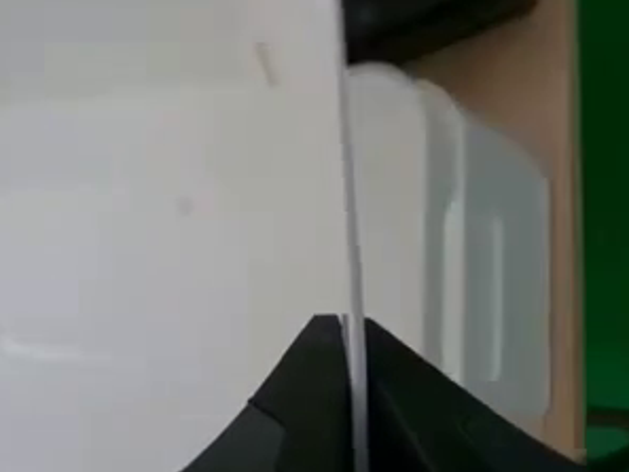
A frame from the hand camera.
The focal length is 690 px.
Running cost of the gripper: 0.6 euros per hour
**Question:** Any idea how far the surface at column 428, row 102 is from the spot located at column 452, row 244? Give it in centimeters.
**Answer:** 4 cm

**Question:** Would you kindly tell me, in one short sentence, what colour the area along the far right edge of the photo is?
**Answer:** The area along the far right edge is green.

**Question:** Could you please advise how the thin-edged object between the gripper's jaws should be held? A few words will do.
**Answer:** Gently but firmly, without bending it

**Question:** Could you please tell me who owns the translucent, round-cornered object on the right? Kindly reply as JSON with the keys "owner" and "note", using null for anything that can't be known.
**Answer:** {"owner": null, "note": "The photo does not show who owns it, so I can't tell."}

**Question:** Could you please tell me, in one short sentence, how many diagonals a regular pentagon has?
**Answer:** A regular pentagon has five diagonals.

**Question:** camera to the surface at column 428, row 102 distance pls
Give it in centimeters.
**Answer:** 20 cm

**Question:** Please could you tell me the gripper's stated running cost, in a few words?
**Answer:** 0.6 euros per hour

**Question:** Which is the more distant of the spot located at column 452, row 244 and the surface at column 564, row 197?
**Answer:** the surface at column 564, row 197

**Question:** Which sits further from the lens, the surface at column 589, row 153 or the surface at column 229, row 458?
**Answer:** the surface at column 589, row 153

